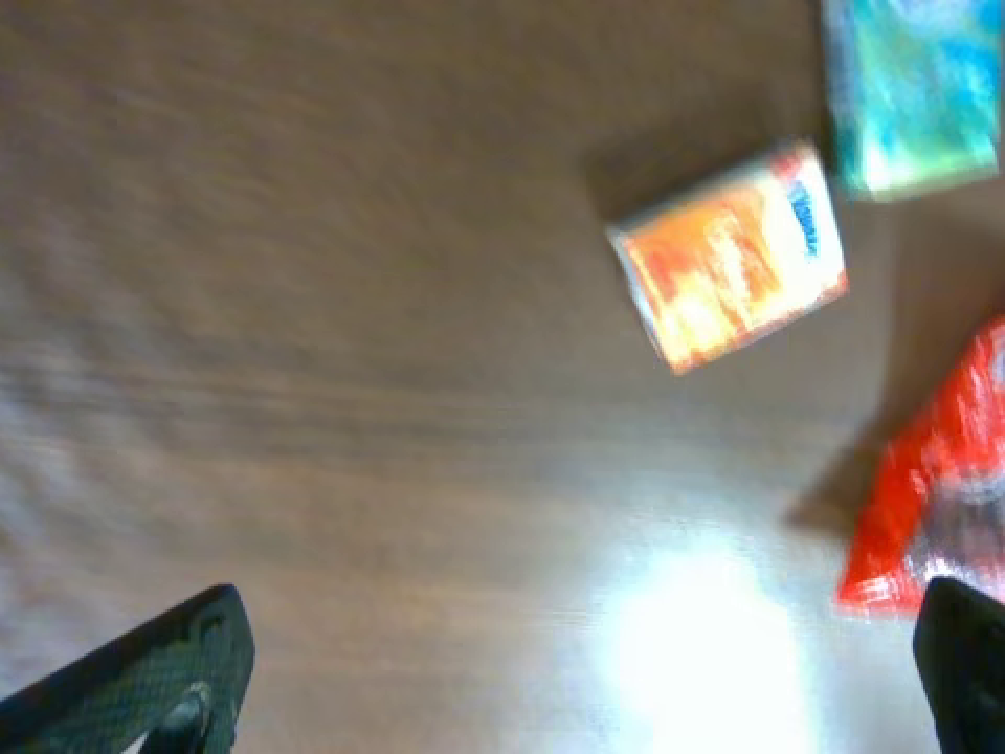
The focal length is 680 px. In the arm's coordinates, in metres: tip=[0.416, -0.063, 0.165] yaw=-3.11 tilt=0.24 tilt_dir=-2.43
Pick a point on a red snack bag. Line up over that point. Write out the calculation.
Red snack bag: at (997, 463)
Where the gripper would land: (499, 331)
Error right in the picture ≈ 0.208 m
Error up in the picture ≈ -0.060 m
Picture right, in the arm's axes = (cos(yaw), sin(yaw)) = (cos(-3.11), sin(-3.11)) = (-1.000, -0.032)
Picture up, in the arm's axes = (-sin(yaw), cos(yaw)) = (0.032, -1.000)
Move = error right · picture right + error up · picture up = 0.208 · (-1.000, -0.032) + (-0.060) · (0.032, -1.000) = (-0.210, 0.053) m
New position = tip + move = (0.416, -0.063) + (-0.210, 0.053) = (0.206, -0.010) m
Distance to move = √((-0.210)² + 0.053²) = 0.217 m
Lined up before moving (within 0.02 m)? 0.217 ≥ 0.02, so no
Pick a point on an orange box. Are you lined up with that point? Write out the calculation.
Orange box: at (733, 252)
Where the gripper would land: (499, 331)
Error right in the picture ≈ 0.081 m
Error up in the picture ≈ 0.032 m
Picture right, in the arm's axes = (cos(yaw), sin(yaw)) = (cos(-3.11), sin(-3.11)) = (-1.000, -0.032)
Picture up, in the arm's axes = (-sin(yaw), cos(yaw)) = (0.032, -1.000)
Move = error right · picture right + error up · picture up = 0.081 · (-1.000, -0.032) + 0.032 · (0.032, -1.000) = (-0.080, -0.035) m
New position = tip + move = (0.416, -0.063) + (-0.080, -0.035) = (0.336, -0.098) m
Distance to move = √((-0.080)² + (-0.035)²) = 0.087 m
Lined up (within 0.02 m)? 0.087 ≥ 0.02, so no
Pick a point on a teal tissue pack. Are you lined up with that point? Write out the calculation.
Teal tissue pack: at (913, 49)
Where the gripper would land: (499, 331)
Error right in the picture ≈ 0.140 m
Error up in the picture ≈ 0.100 m
Picture right, in the arm's axes = (cos(yaw), sin(yaw)) = (cos(-3.11), sin(-3.11)) = (-1.000, -0.032)
Picture up, in the arm's axes = (-sin(yaw), cos(yaw)) = (0.032, -1.000)
Move = error right · picture right + error up · picture up = 0.140 · (-1.000, -0.032) + 0.100 · (0.032, -1.000) = (-0.137, -0.104) m
New position = tip + move = (0.416, -0.063) + (-0.137, -0.104) = (0.279, -0.167) m
Distance to move = √((-0.137)² + (-0.104)²) = 0.172 m
Lined up (within 0.02 m)? 0.172 ≥ 0.02, so no
